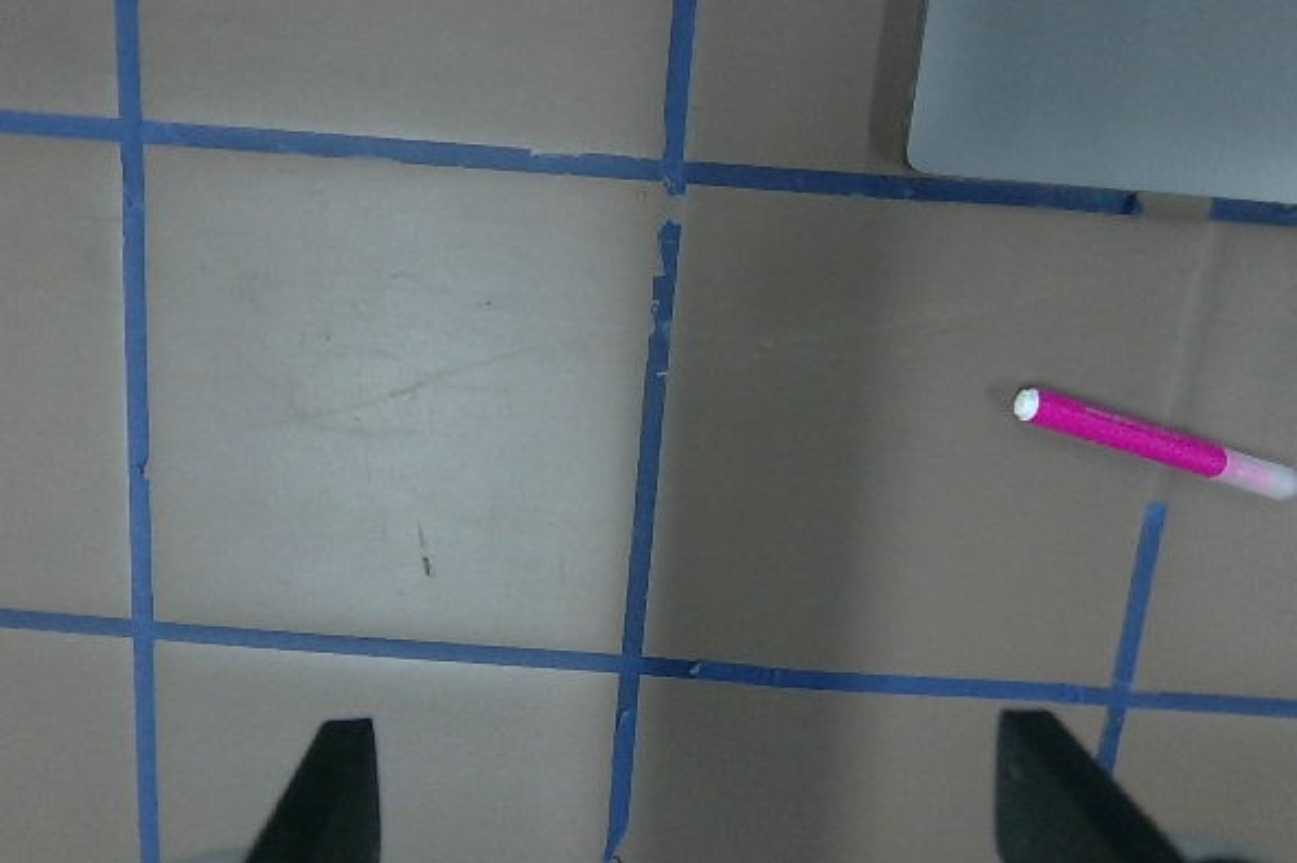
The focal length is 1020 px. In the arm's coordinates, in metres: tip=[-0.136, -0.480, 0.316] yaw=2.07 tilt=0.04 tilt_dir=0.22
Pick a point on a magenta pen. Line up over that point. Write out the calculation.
Magenta pen: pixel (1046, 410)
Spot straight below the gripper: (641, 392)
Offset right in the picture ~ 0.181 m
Offset up in the picture ~ -0.011 m
Picture right, in the arm's axes = (cos(yaw), sin(yaw)) = (cos(2.07), sin(2.07)) = (-0.479, 0.878)
Picture up, in the arm's axes = (-sin(yaw), cos(yaw)) = (-0.878, -0.479)
Move = offset right * picture right + offset up * picture up = 0.181 * (-0.479, 0.878) + (-0.011) * (-0.878, -0.479) = (-0.077, 0.164) m
Target = tip + move = (-0.136, -0.480) + (-0.077, 0.164) = (-0.213, -0.316) m
Length of the move = sqrt((-0.077)**2 + 0.164**2) = 0.181 m
Lined up before moving (within 0.02 m)? 0.181 >= 0.02, so no
